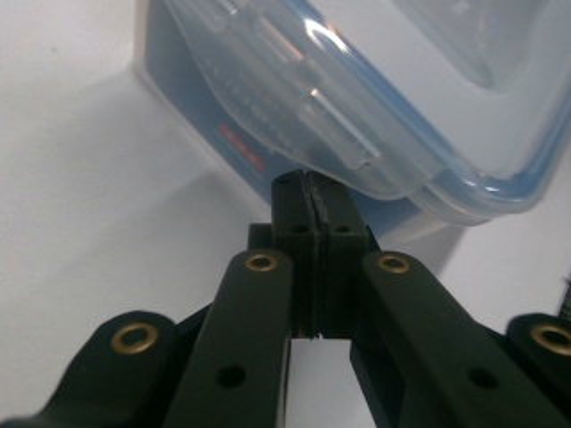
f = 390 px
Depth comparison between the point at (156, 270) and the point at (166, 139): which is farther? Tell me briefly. Probably the point at (166, 139).
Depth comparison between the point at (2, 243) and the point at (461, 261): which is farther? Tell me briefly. Probably the point at (461, 261).
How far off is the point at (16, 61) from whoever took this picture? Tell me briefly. 124 millimetres.
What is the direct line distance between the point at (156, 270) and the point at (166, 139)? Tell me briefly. roughly 47 millimetres
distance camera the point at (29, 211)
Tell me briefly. 107 millimetres.
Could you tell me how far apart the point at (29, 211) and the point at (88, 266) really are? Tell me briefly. 23 millimetres
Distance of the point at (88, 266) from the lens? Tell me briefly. About 107 millimetres.
